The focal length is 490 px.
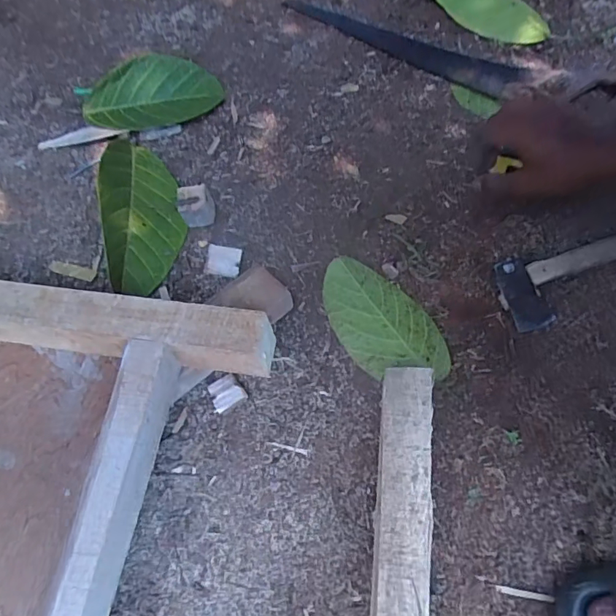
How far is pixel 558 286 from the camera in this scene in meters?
0.511

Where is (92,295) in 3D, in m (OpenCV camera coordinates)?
(-0.181, -0.011, 0.412)

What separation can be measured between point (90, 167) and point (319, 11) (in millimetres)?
419

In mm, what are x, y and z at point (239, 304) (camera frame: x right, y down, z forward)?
(-66, -4, 475)

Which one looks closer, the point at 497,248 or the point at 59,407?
the point at 59,407

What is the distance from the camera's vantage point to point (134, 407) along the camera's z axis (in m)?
0.365

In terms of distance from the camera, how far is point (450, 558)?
1.314 feet

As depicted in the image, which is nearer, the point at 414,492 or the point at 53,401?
the point at 414,492

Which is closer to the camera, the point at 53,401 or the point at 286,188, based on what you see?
the point at 53,401

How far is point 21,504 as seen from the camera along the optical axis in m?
0.391

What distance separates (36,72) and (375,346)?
0.623 metres

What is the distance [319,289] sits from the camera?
0.524 metres

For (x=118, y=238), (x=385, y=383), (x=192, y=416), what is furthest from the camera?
(x=118, y=238)

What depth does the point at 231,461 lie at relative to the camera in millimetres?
440

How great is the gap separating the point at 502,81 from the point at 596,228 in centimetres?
23.9

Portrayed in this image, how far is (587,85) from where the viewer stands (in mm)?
623

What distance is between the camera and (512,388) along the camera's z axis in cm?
46.6

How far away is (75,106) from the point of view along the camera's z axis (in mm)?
652

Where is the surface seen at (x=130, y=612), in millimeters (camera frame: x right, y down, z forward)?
(-141, 242, 389)

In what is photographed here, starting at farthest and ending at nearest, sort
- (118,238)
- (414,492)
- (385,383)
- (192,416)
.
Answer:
(118,238)
(192,416)
(385,383)
(414,492)

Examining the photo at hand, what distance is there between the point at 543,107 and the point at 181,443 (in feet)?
1.494

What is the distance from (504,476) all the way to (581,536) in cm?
7.2

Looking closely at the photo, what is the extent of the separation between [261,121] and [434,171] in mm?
234
